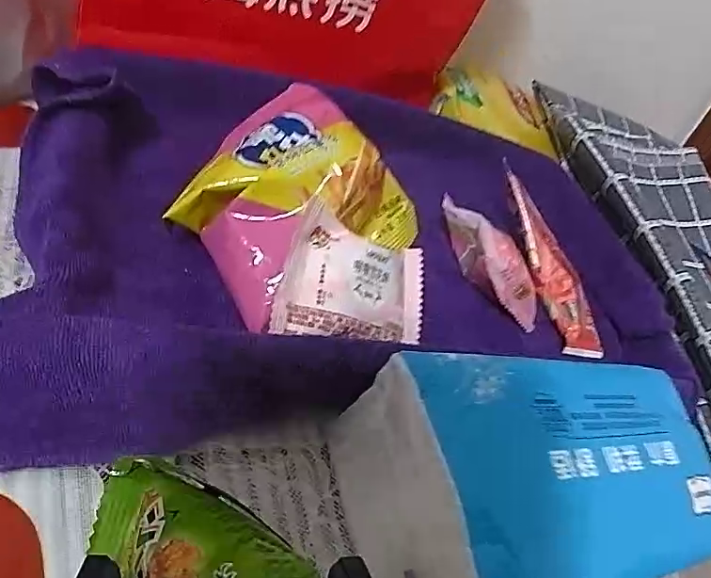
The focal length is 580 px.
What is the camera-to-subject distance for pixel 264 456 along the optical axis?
0.188m

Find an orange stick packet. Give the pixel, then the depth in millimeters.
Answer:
(554, 270), 328 millimeters

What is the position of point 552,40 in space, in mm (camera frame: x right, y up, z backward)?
(194, 240, -493)

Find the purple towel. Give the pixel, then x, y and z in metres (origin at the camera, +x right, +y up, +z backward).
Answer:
(93,298), at (-0.080, -0.001, -0.167)

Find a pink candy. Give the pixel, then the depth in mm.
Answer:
(488, 251), 292 mm

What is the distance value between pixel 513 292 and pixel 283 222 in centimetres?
13.3

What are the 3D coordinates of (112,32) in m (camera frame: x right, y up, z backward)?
(-0.121, 0.148, -0.278)

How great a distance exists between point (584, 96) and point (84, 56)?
482 millimetres

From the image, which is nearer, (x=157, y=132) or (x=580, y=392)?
(x=580, y=392)

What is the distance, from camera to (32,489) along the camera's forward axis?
0.477ft

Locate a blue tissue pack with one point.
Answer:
[545,487]

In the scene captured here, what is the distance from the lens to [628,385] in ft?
0.681

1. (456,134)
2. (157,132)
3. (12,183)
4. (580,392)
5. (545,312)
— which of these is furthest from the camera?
(456,134)

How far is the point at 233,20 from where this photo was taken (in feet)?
0.975

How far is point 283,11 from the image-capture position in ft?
0.989

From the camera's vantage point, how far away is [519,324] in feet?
0.983

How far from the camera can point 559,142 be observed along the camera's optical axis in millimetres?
450

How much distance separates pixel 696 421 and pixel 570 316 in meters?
0.122

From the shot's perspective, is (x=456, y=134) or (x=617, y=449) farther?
(x=456, y=134)

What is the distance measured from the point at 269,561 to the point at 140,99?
27.3cm

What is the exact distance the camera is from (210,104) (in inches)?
12.32
